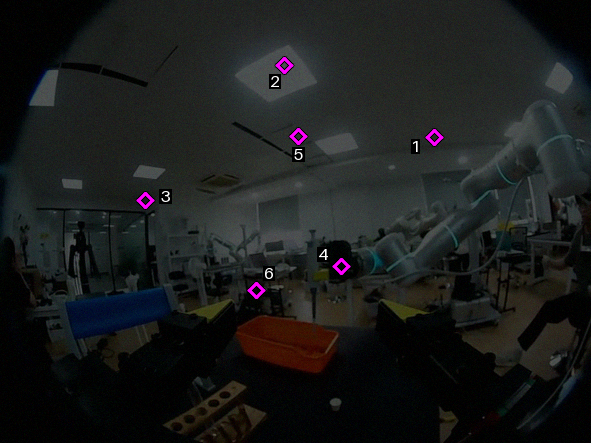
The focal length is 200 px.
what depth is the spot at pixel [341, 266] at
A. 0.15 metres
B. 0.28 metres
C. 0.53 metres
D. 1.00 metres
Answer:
C.
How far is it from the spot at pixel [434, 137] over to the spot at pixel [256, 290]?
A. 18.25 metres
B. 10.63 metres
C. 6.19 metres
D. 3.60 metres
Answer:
D.
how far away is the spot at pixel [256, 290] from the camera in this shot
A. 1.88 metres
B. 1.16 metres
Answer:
B.
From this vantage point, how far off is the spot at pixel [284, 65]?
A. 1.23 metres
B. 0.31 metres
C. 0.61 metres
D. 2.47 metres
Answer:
A.
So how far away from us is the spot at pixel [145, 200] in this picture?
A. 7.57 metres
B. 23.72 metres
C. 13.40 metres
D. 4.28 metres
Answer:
D.
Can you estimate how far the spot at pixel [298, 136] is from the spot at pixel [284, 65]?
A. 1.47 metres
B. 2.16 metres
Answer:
A.
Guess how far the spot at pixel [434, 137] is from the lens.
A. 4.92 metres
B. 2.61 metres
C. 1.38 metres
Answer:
B.
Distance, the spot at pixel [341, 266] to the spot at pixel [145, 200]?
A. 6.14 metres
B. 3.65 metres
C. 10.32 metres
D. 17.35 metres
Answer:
A.
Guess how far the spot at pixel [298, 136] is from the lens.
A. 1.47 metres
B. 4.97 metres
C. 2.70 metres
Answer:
C.
